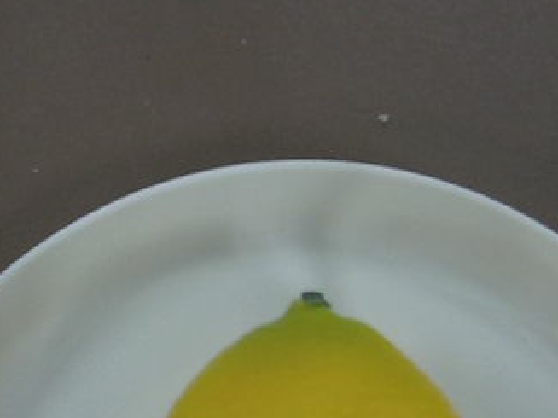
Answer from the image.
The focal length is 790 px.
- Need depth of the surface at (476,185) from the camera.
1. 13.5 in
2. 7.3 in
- 2
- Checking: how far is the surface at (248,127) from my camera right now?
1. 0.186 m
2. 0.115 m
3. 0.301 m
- 1
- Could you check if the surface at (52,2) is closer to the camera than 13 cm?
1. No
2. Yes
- 1
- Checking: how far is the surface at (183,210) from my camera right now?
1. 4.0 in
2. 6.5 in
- 2
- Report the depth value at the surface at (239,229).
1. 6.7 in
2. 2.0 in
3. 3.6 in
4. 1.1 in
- 1
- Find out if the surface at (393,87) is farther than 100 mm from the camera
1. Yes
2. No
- 1
